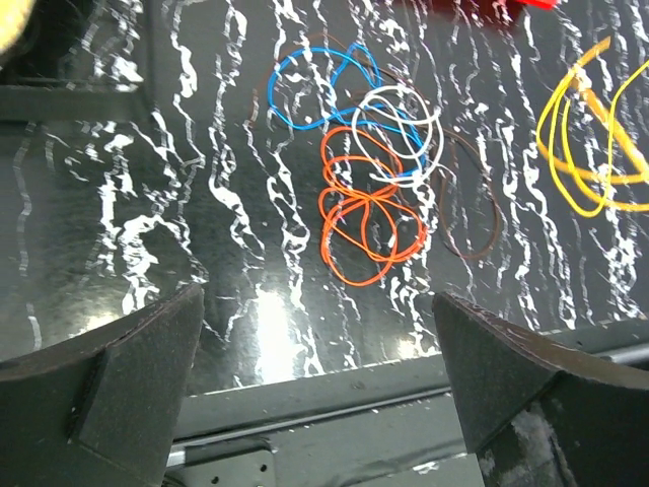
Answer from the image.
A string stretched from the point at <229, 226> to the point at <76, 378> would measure 305 millimetres.
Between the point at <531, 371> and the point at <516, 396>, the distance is 10 millimetres.
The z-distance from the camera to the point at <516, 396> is 90 millimetres.
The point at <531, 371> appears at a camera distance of 83 millimetres.
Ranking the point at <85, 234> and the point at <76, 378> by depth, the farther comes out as the point at <85, 234>.
